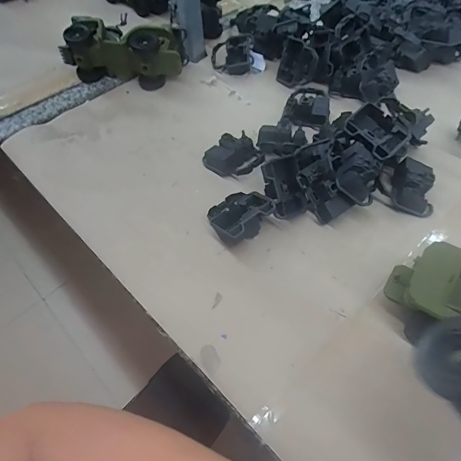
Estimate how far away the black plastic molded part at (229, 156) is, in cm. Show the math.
Opposite edges: (211, 171), (250, 138)
Actual size: about 6.9 cm
Size in the image = sqrt((250 - 211)^2 + (171 - 138)^2) = 51 px
Focal length: about 390 px
Distance from the camera = focal length * actual size / size in the image = 390 * 6.9 / 51 = 52.8 cm
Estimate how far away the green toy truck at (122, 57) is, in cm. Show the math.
Opposite edges: (58, 47), (184, 62)
Actual size: about 21.7 cm
Size in the image = sqrt((184 - 58)^2 + (62 - 47)^2) = 127 px
Distance from the camera = focal length * actual size / size in the image = 390 * 21.7 / 127 = 66.6 cm
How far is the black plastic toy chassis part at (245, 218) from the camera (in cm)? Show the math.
Opposite edges: (218, 236), (271, 199)
Actual size: about 7.6 cm
Size in the image = sqrt((271 - 218)^2 + (236 - 199)^2) = 65 px
Distance from the camera = focal length * actual size / size in the image = 390 * 7.6 / 65 = 45.6 cm
